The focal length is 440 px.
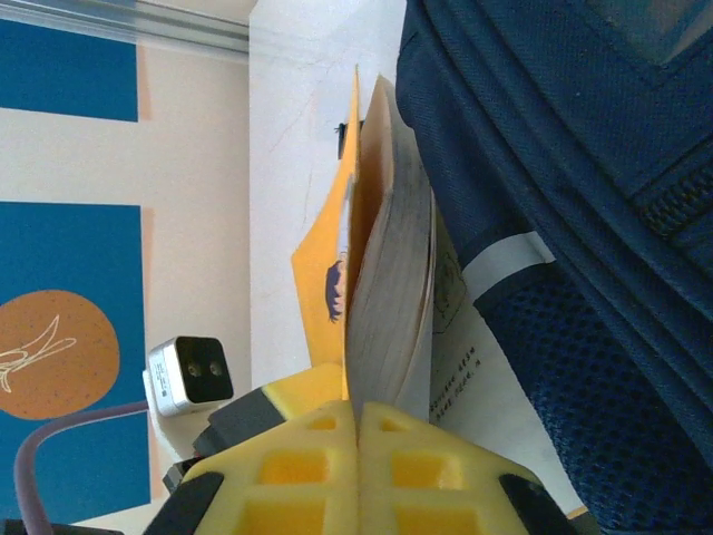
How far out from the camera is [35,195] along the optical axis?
0.518 m

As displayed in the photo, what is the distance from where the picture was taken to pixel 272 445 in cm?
7.2

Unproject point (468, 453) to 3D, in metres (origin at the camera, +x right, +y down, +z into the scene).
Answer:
(0.018, 0.030, 0.069)

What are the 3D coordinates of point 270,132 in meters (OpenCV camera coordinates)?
(-0.092, -0.149, 0.486)

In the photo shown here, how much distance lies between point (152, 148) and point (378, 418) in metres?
0.589

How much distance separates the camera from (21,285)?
0.518 m

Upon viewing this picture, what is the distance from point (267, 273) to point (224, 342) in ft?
0.610

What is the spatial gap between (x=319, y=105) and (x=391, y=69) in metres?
0.114

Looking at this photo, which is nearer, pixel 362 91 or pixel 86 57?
pixel 362 91

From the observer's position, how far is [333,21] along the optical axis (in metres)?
0.338

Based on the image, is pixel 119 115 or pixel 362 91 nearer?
pixel 362 91

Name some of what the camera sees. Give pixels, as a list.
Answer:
- backpack fabric (557, 167)

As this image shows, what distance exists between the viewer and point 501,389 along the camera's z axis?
191 millimetres

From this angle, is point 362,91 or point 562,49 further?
point 362,91

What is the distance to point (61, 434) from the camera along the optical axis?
1.802 ft

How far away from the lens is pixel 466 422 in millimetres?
211

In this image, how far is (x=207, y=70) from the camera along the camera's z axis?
0.598 meters

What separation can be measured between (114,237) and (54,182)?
0.092m
